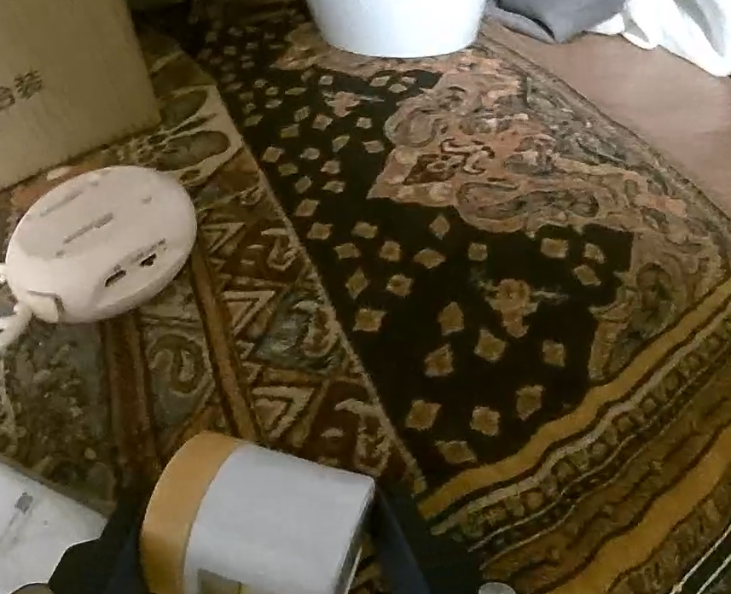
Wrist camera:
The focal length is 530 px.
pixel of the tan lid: (186, 509)
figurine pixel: figurine not found
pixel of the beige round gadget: (101, 242)
